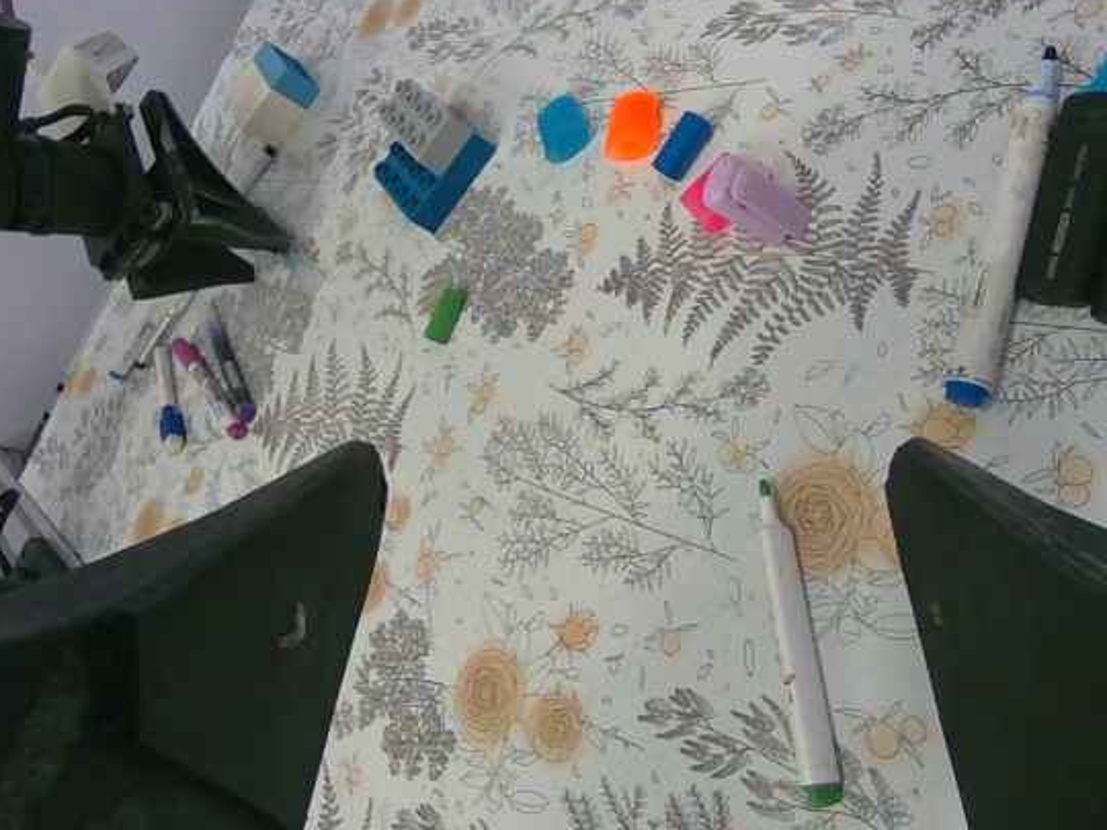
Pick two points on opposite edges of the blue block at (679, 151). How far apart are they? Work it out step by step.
True size ≈ 3.1 cm
Opposite edges: (664, 175), (701, 118)
Size in the image = √((701 − 664)² + (175 − 118)²) = 68 px
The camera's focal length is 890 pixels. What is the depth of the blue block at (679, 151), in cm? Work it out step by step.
Depth = focal length × true size / size in the image = 890 × 3.1 / 68 = 40.6 cm
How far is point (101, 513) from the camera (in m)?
0.663
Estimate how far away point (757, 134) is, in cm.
40.6
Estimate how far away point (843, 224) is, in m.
0.363
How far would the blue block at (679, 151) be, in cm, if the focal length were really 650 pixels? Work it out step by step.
Depth = focal length × true size / size in the image = 650 × 3.1 / 68 = 29.6 cm
